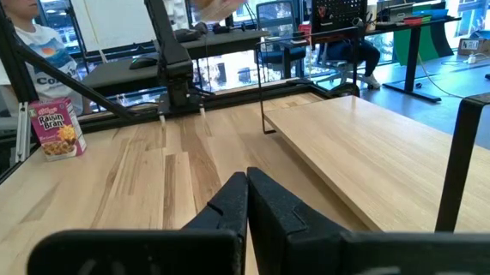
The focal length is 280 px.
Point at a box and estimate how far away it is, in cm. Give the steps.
Pixel: (54, 120)
Edges: (47, 101), (67, 157)
Size in pixels = sqrt((67 - 47)**2 + (157 - 101)**2) = 59 px
True size ~ 12.3 cm
Distance = focal length * true size / size in pixels = 280 * 12.3 / 59 = 58.4 cm
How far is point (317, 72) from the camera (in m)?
3.428
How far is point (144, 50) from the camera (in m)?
2.878
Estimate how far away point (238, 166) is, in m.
0.469
